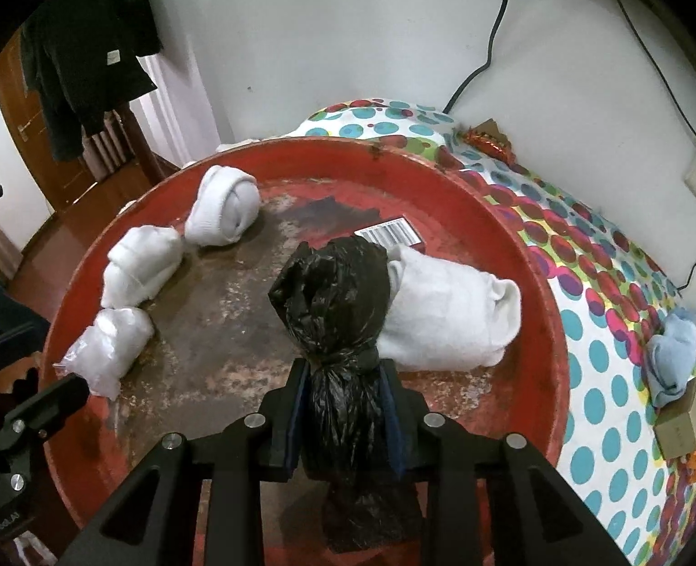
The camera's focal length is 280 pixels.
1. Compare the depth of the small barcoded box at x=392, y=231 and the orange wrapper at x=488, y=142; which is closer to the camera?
The small barcoded box.
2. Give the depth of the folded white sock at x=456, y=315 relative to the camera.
10.7 centimetres.
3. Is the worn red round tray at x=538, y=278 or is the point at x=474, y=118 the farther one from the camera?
The point at x=474, y=118.
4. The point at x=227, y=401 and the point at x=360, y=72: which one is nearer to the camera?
The point at x=227, y=401.
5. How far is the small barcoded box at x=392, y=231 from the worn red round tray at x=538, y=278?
8.6 centimetres.
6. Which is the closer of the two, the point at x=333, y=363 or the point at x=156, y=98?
The point at x=333, y=363.
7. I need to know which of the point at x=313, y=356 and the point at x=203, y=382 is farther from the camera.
The point at x=203, y=382.
